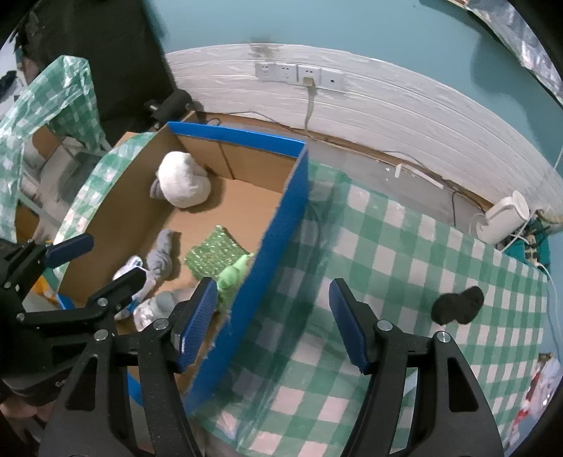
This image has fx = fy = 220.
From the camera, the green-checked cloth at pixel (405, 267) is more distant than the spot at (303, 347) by 4.0 cm.
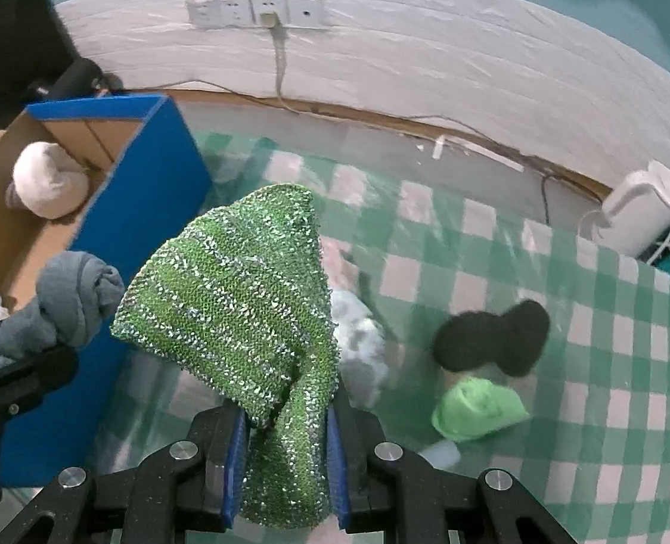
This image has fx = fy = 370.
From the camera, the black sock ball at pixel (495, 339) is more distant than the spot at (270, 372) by 15.5 cm.
